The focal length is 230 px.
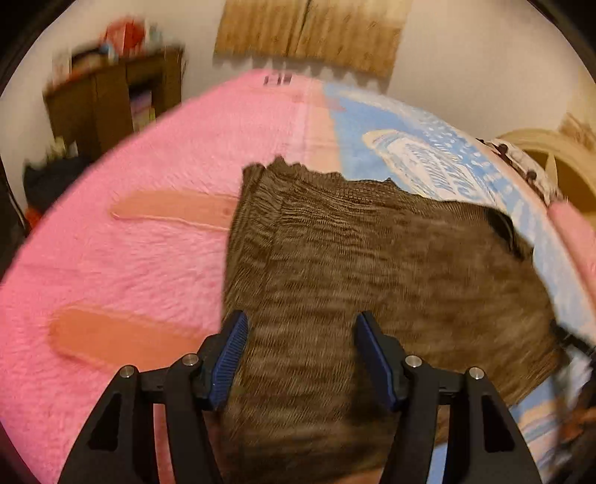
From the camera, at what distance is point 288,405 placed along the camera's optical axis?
0.281 feet

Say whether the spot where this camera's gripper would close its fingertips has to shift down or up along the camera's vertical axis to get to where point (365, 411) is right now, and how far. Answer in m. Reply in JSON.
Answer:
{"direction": "down", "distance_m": 0.037}

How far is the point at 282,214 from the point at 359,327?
9.2 centimetres

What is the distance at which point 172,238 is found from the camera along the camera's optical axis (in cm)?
13.6

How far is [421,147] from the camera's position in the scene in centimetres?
39.4

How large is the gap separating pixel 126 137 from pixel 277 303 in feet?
5.03

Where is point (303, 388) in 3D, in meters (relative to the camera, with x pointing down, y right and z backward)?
(0.058, 0.001, -0.092)

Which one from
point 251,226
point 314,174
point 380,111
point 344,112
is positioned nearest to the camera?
point 251,226

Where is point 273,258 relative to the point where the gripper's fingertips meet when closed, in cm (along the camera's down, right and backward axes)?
(-3.5, -1.6, -0.3)

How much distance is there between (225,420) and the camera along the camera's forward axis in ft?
0.25

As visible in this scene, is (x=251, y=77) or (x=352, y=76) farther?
(x=352, y=76)

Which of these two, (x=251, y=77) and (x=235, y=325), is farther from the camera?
(x=251, y=77)

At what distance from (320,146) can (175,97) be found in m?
1.91

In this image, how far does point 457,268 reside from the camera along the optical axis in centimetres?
15.5

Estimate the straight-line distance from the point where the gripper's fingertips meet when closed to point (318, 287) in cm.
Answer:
2.2

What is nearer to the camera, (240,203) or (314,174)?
(240,203)

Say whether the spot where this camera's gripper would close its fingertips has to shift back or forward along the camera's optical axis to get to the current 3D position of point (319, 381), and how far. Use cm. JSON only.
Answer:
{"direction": "back", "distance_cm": 3.6}

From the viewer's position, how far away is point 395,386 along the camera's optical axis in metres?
0.06

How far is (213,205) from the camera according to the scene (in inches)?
6.39

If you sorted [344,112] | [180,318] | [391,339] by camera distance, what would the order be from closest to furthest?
[391,339] → [180,318] → [344,112]

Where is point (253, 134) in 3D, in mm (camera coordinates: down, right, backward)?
(-155, -58, -255)

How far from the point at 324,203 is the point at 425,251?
0.09m

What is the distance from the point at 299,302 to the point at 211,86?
2128 millimetres

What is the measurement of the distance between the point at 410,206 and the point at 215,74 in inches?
80.96

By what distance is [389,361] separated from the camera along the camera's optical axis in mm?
74

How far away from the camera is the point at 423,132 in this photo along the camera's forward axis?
0.51m

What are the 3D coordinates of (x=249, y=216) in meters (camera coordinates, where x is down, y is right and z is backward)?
(-0.028, -0.034, -0.151)
